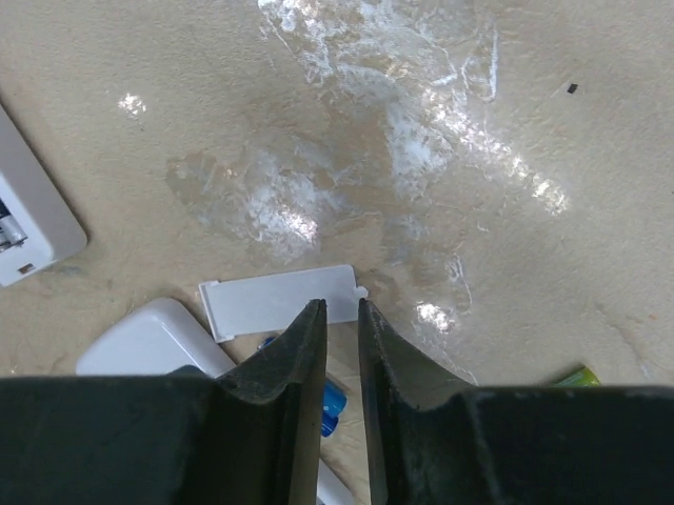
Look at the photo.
Query: If you stretched a string from the point at (x=596, y=193) straight to the point at (x=205, y=205), how long would it be? Measure in cm.
Result: Approx. 14 cm
Query: For this image, determine the depth of the point at (x=591, y=106). Measure in cm.
Result: Approx. 14 cm
Query: From where this photo was taken, how far away is the point at (x=596, y=193)? Measure in cm.
Result: Approx. 15 cm
Query: From this vantage point, how far off is the point at (x=205, y=205)? Measure in cm.
Result: Approx. 16 cm
